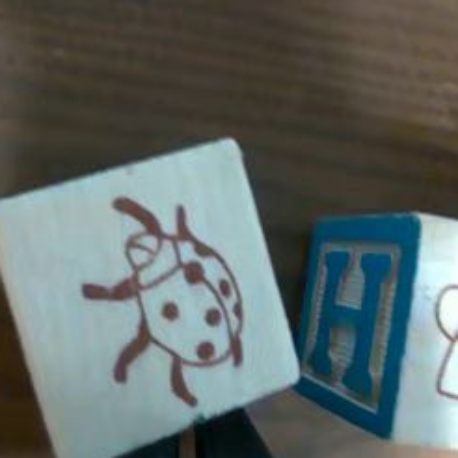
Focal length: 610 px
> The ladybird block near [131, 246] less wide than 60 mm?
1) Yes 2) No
1
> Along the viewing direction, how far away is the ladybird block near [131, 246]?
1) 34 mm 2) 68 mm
2
